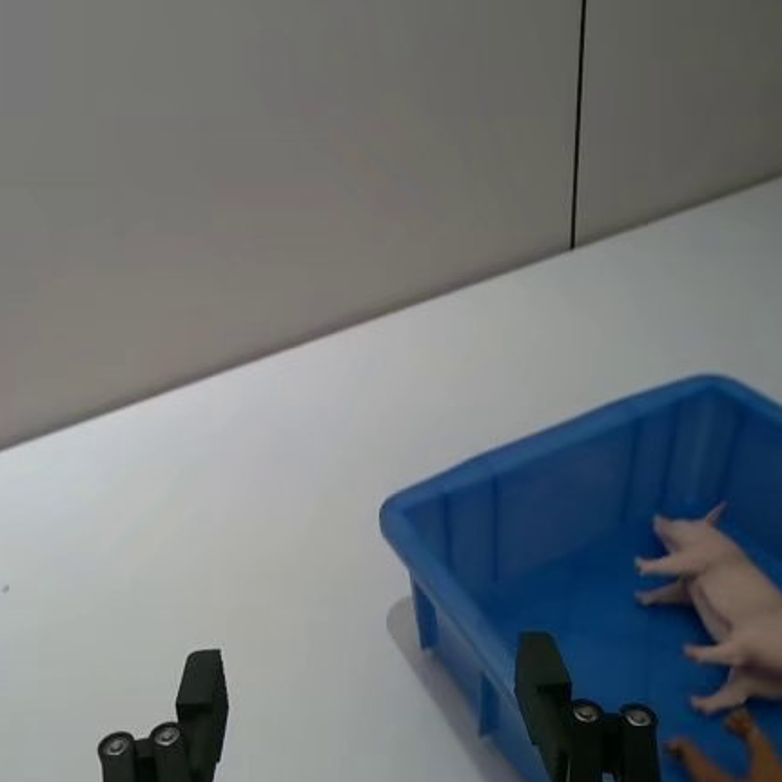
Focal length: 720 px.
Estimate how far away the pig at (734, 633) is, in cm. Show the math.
True size: about 8.0 cm
Edge pixels: (674, 519), (769, 699)
Size in the image = sqrt((769 - 674)^2 + (699 - 519)^2) = 204 px
Depth = focal length * true size / size in the image = 720 * 8.0 / 204 = 28.2 cm
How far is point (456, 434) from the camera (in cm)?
42.4
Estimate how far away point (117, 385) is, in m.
0.493
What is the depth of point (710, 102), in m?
0.611
